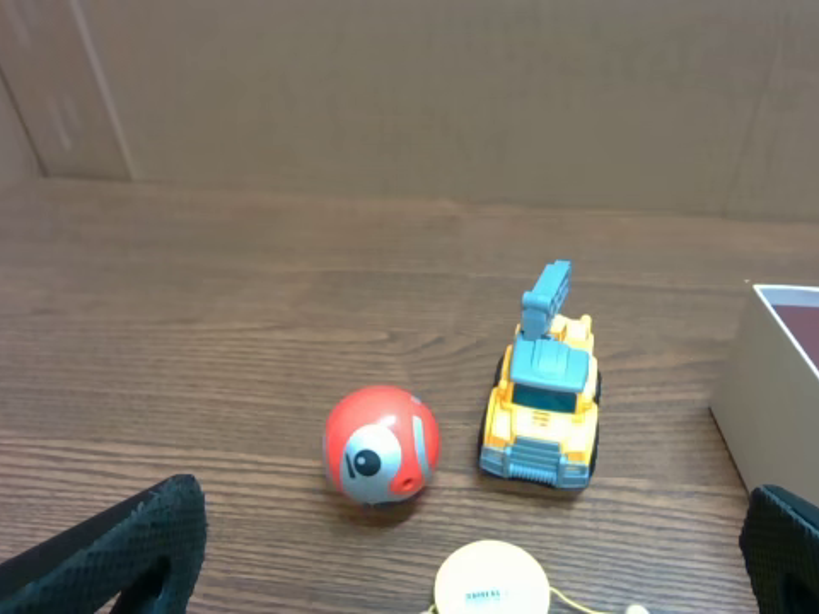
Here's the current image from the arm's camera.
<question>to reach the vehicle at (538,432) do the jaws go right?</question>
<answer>Yep</answer>
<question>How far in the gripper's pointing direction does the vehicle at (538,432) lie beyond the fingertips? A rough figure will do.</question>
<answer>I'd say 15 centimetres.</answer>
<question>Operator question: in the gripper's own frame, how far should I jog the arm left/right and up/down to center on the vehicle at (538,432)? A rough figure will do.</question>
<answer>The gripper should go 3 centimetres to the right and 10 centimetres down.</answer>
